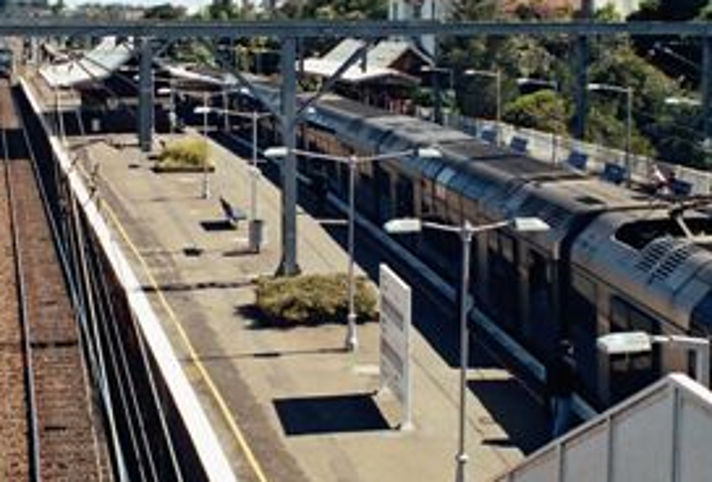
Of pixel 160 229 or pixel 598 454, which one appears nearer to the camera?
pixel 598 454

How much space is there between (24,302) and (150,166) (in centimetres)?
2097

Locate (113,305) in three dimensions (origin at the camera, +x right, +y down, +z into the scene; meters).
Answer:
(-5.50, 1.45, 30.92)

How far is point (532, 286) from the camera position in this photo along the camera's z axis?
77.2 feet

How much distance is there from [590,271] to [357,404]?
170 inches

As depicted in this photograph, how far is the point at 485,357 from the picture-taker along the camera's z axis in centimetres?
2430

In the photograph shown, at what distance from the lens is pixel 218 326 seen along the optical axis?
26.8 m

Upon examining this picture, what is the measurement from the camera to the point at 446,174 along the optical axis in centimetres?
2925

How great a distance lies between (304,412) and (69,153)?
3267 centimetres

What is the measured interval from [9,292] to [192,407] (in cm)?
1225

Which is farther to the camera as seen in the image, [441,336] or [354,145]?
[354,145]

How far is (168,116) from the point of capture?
2514 inches

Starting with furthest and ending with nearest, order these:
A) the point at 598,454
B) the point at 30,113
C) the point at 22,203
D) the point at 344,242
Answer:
the point at 30,113 → the point at 22,203 → the point at 344,242 → the point at 598,454

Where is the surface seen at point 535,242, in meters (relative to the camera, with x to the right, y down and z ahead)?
(2.98, 0.01, 22.89)

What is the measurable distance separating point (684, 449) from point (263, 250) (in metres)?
28.5

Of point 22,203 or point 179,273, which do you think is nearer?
point 179,273

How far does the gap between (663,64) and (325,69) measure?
16288 millimetres

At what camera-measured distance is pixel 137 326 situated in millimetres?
26727

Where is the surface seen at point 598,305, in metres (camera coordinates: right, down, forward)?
(3.51, 0.92, 20.08)

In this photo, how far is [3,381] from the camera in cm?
2440

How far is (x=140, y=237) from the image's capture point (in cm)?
3622

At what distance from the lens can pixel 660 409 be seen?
6.95 m

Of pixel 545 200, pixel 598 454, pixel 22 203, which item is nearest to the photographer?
pixel 598 454
